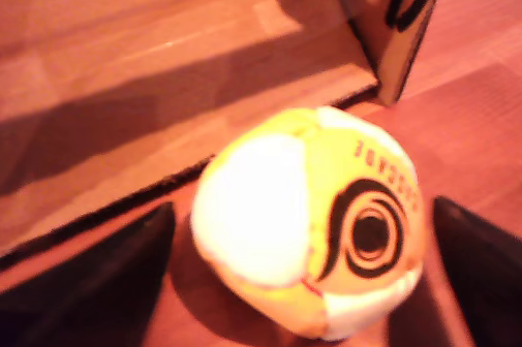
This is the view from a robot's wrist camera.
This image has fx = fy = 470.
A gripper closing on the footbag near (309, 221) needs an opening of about 6.0 cm.
